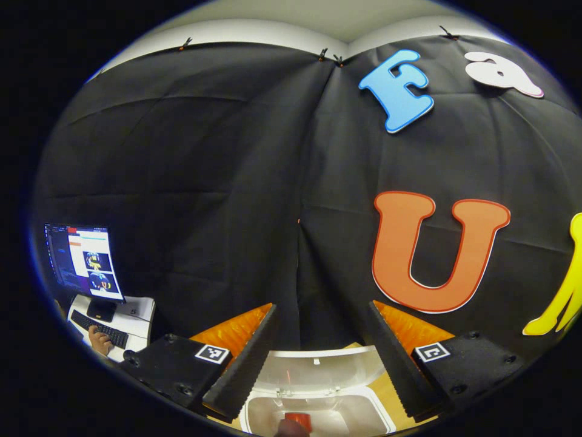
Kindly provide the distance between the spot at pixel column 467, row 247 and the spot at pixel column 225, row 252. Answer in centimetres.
66 cm
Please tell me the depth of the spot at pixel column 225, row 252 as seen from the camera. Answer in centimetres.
61 cm
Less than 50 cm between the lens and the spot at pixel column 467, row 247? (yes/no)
Yes
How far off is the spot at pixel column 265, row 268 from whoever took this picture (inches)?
25 in
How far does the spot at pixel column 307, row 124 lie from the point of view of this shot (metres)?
0.59 m
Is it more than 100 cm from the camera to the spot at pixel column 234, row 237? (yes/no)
No
